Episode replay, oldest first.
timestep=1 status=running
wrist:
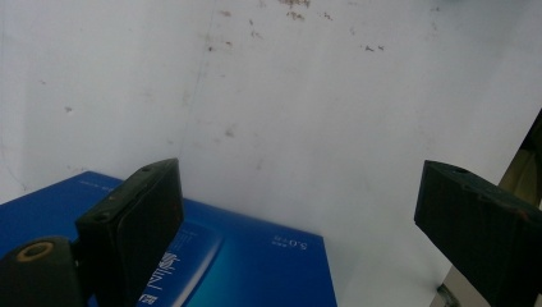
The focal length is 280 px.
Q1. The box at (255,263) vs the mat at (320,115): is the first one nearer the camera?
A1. yes

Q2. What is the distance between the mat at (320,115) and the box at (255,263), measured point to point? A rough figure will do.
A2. about 0.14 m

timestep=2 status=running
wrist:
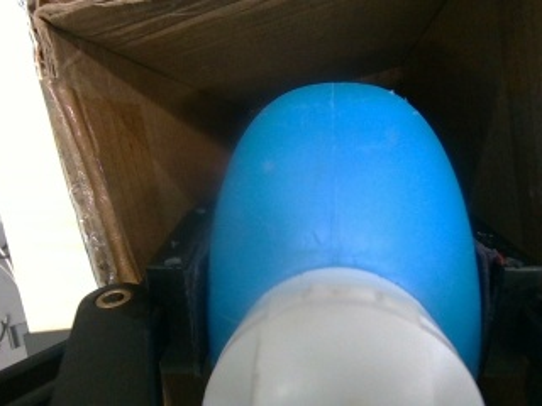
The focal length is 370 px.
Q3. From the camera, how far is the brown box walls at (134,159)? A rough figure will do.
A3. about 0.09 m

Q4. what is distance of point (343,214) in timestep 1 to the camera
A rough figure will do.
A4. about 0.27 m

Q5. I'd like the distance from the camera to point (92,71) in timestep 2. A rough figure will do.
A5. about 0.08 m

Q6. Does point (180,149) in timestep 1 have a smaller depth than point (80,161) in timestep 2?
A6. no

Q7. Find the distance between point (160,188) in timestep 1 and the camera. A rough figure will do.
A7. about 0.08 m

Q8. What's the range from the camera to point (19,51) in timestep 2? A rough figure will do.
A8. about 0.28 m

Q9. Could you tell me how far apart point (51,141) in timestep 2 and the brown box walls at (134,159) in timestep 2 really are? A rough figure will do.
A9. about 0.23 m

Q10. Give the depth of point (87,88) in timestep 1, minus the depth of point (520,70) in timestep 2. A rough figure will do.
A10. 0.18 m

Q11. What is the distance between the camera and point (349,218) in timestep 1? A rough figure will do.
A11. about 0.28 m

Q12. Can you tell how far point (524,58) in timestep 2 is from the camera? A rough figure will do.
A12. about 0.07 m

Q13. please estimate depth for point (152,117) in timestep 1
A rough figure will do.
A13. about 0.26 m

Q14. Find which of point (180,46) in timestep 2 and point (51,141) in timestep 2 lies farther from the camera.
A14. point (51,141) in timestep 2

